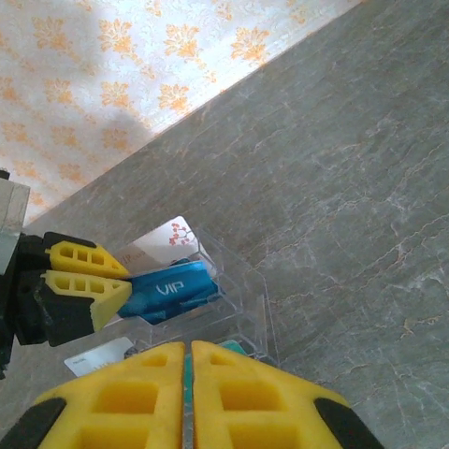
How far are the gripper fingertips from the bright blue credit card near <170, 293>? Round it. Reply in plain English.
Close to 20 centimetres.
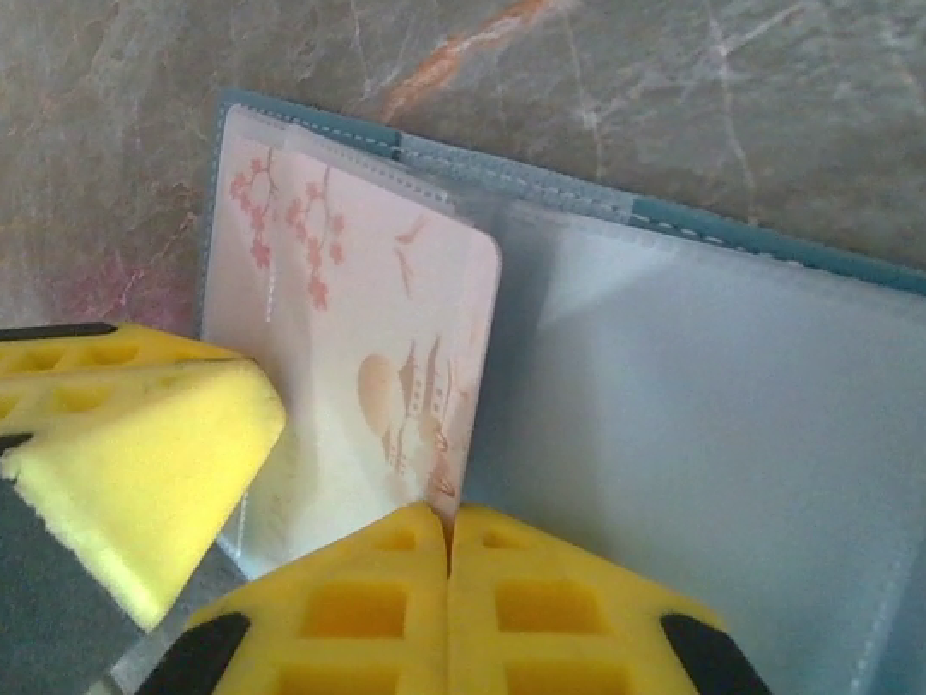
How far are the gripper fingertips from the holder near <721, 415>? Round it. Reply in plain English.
Close to 4 centimetres.
